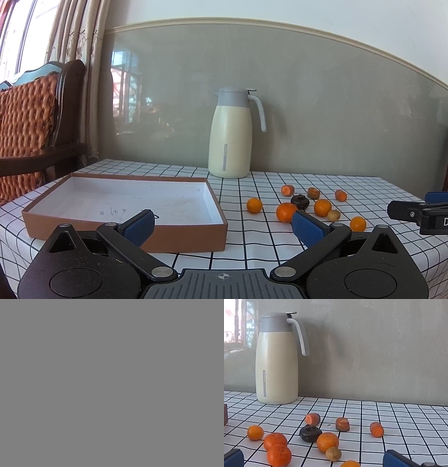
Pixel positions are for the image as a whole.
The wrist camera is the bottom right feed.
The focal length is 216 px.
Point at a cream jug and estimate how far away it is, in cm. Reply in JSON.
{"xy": [278, 366], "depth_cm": 60.9}
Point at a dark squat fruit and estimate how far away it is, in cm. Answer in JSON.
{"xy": [310, 434], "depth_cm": 41.9}
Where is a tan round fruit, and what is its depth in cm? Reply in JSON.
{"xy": [333, 454], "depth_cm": 35.0}
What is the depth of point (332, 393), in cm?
73.8
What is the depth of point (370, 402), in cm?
67.3
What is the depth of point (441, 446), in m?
0.39
